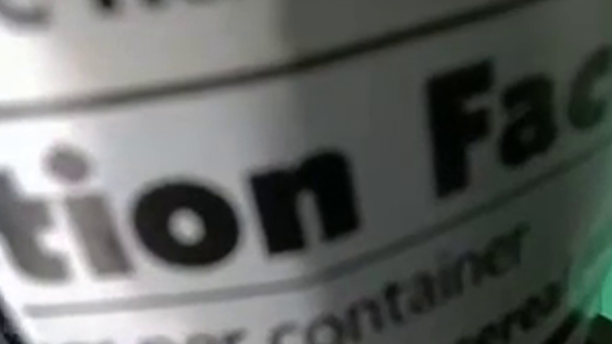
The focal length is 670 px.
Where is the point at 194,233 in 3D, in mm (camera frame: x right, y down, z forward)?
(-8, 5, 49)

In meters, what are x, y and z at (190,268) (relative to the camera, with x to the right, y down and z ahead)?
(-0.008, 0.007, 0.050)

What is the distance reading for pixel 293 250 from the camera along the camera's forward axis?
4.9 cm

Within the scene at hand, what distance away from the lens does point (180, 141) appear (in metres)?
0.047

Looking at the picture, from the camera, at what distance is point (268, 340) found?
0.170ft

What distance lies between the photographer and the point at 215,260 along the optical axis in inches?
1.96

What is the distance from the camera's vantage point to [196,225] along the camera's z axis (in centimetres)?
4.9

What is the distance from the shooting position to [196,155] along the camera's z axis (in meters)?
0.047

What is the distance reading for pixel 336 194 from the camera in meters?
0.048

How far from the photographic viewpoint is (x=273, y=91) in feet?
0.150

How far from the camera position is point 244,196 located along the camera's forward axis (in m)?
0.048
